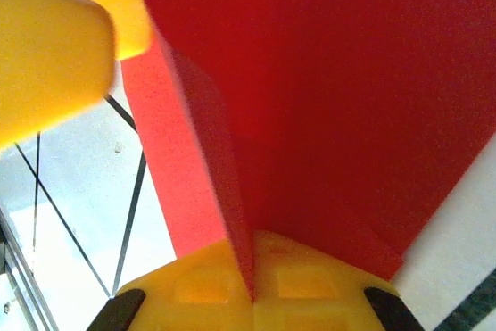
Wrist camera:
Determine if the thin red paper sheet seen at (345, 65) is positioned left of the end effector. no
